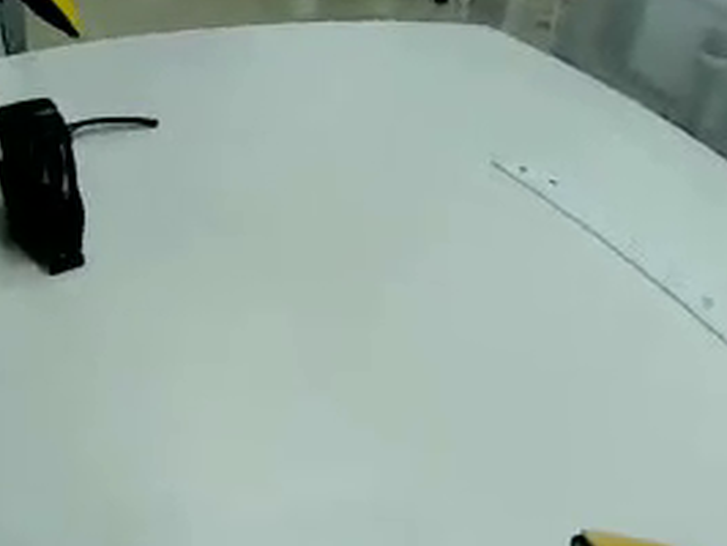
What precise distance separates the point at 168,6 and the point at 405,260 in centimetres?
345.7

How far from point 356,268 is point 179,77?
0.350 m

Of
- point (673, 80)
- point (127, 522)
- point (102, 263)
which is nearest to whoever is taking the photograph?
point (127, 522)

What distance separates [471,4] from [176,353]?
506.6cm

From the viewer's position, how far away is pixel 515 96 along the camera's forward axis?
79.9 centimetres

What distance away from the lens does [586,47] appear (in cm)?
117.6

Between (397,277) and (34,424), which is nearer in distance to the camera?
(34,424)

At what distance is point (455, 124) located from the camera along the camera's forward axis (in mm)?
651

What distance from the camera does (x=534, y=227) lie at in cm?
50.3

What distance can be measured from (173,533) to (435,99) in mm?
604

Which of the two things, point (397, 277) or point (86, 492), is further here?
point (397, 277)

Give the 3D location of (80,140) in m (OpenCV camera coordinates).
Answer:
(-0.242, -0.117, 0.449)

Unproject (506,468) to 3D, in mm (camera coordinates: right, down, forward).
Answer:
(80, 104, 294)

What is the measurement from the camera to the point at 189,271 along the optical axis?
1.152 ft

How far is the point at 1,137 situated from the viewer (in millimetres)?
295

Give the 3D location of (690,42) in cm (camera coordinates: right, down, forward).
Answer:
(71.6, -47.5, 101.9)

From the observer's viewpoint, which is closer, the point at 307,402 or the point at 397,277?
the point at 307,402

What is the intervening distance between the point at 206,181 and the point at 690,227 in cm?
54.2

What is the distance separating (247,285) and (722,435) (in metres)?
0.357

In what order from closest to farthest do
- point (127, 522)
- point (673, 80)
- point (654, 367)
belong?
point (127, 522) → point (654, 367) → point (673, 80)

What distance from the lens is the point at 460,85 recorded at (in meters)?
0.774

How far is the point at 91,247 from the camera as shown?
347 mm

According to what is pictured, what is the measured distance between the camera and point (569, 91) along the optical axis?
91.5cm
